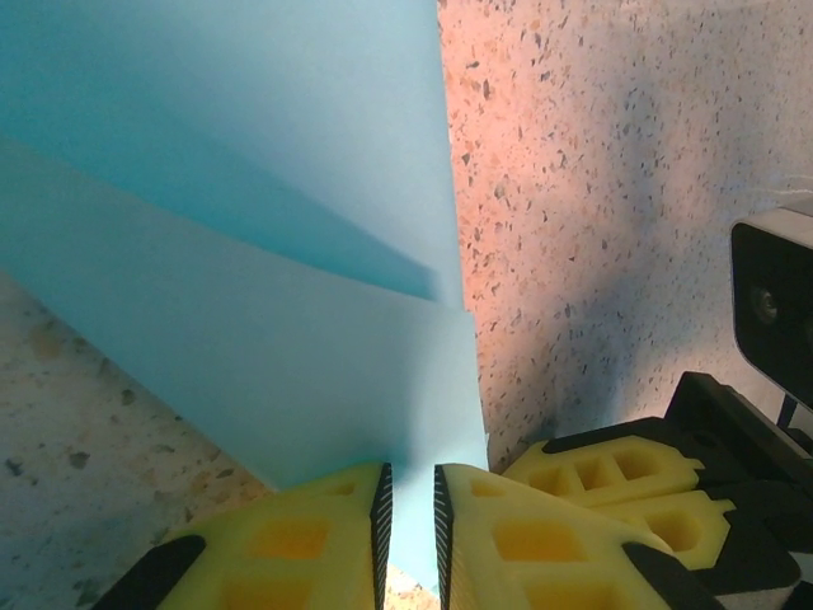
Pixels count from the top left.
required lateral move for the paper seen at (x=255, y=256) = Left
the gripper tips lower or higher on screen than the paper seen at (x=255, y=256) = Lower
